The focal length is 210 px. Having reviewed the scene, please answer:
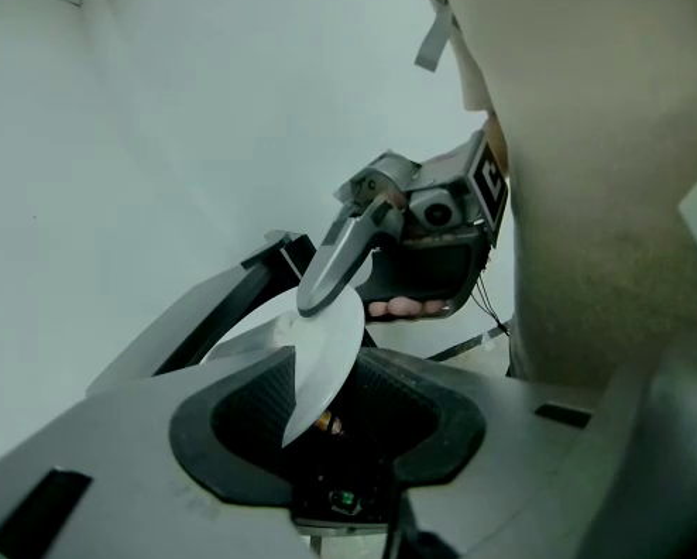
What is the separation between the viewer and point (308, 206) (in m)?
0.664

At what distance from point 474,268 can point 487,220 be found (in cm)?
3.5

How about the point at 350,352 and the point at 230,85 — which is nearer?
the point at 350,352

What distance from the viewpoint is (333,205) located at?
2.187 ft

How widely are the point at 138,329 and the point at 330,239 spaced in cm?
58.5

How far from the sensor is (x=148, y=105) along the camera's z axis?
40.6 centimetres

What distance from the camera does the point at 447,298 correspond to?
0.145 m

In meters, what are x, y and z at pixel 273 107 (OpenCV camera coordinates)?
(-0.229, -0.534, 0.511)

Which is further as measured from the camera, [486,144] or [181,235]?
[181,235]

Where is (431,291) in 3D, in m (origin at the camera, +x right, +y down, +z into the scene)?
(0.059, 0.009, 0.150)

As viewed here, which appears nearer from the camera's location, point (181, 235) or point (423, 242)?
point (423, 242)

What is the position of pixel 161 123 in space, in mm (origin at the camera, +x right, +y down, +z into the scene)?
(-649, -528, 455)

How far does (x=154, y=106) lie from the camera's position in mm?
417

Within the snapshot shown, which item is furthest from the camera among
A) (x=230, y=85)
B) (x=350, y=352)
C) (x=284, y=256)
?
(x=230, y=85)

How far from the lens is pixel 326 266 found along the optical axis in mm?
150

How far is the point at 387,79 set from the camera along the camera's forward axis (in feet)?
1.619

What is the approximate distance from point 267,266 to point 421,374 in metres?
0.321

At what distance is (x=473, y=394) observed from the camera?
5.9 cm

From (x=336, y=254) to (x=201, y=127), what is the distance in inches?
30.04

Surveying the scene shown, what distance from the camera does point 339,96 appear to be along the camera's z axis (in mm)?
515

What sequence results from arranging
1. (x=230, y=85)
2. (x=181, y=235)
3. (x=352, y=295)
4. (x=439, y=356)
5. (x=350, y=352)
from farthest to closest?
(x=439, y=356)
(x=181, y=235)
(x=230, y=85)
(x=352, y=295)
(x=350, y=352)

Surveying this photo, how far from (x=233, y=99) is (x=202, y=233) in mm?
483

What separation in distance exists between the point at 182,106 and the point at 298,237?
0.696m
